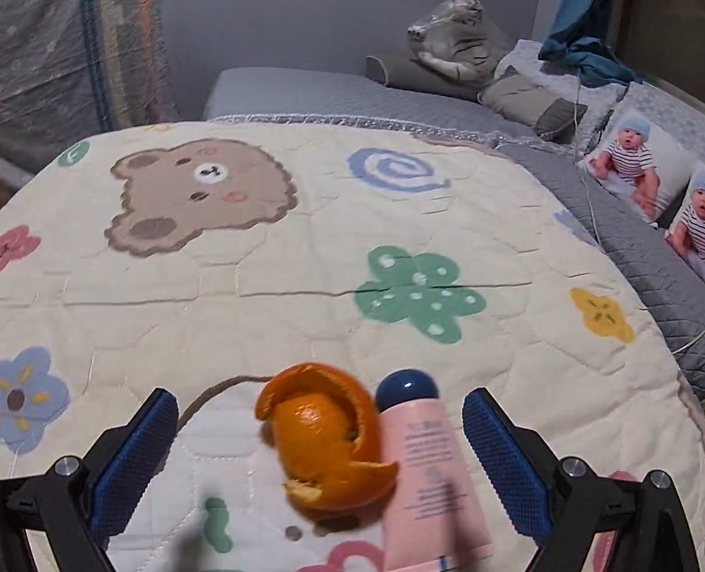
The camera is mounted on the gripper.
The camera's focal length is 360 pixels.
Operator: Is the camera closer to pixel (500,124) than to pixel (499,197)?
Robot: Nope
Operator: What is the depth value of pixel (504,293)? Measure in centimeters. Tell me briefly.
Robot: Approximately 25.9 cm.
Operator: Give the depth of pixel (507,351) relative to the camera. Measure in centimeters. Tell me briefly.
Robot: 21.8 cm.
Operator: In terms of distance to the camera, which is greater: pixel (358,374) or pixel (240,38)? Answer in a sentence.
Robot: Pixel (240,38) is farther.
Operator: Measure the straight-line distance from pixel (358,374) to pixel (507,351). Measure in centimeters. Answer in a sentence.
Robot: That's roughly 10.1 cm.
